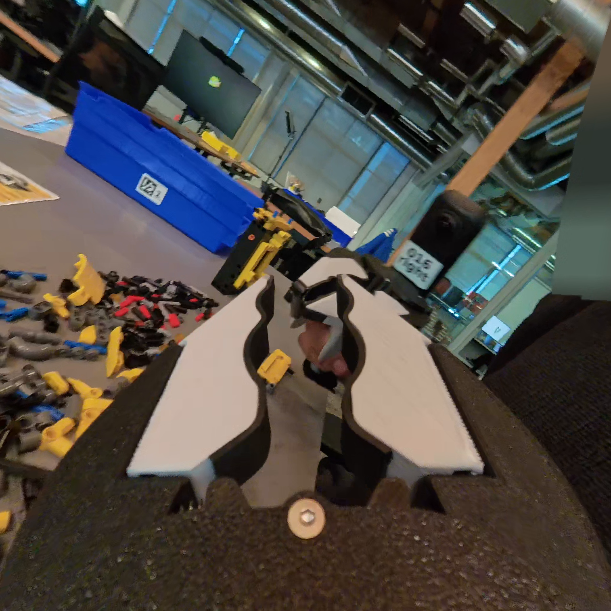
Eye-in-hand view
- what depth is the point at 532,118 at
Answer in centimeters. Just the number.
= 252.5
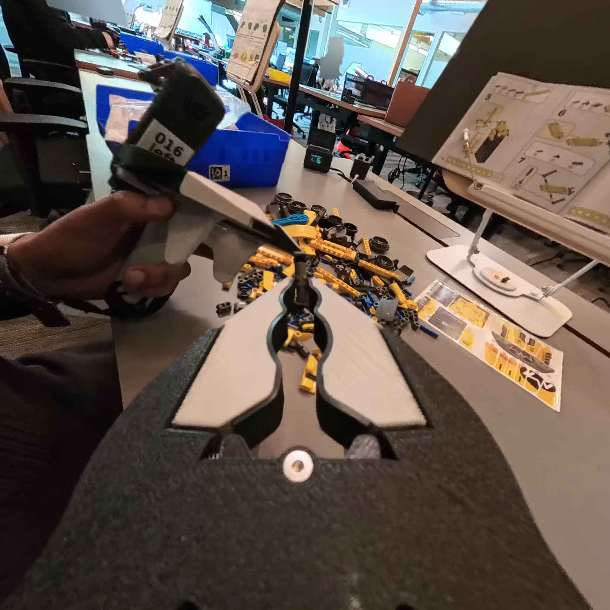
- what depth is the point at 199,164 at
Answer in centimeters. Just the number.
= 43.9
